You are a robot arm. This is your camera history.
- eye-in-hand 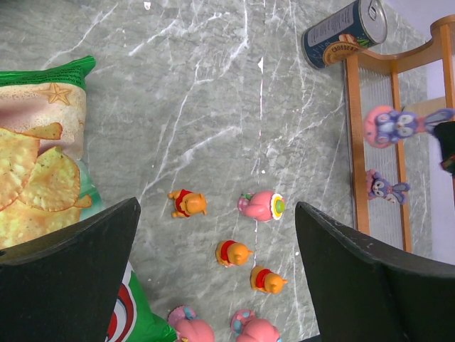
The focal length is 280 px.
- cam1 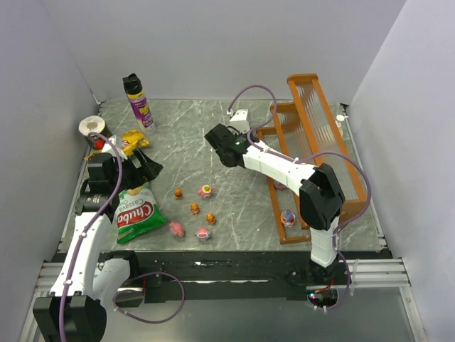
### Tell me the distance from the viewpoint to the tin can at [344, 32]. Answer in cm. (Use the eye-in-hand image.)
41 cm.

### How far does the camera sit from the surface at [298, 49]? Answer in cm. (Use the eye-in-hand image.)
47 cm.

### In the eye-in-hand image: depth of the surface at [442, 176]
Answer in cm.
75 cm.

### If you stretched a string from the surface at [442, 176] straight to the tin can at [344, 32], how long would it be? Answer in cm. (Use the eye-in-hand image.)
58 cm.

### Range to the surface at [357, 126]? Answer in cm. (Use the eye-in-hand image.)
51 cm.

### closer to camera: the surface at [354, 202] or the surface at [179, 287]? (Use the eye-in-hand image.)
The surface at [179, 287].

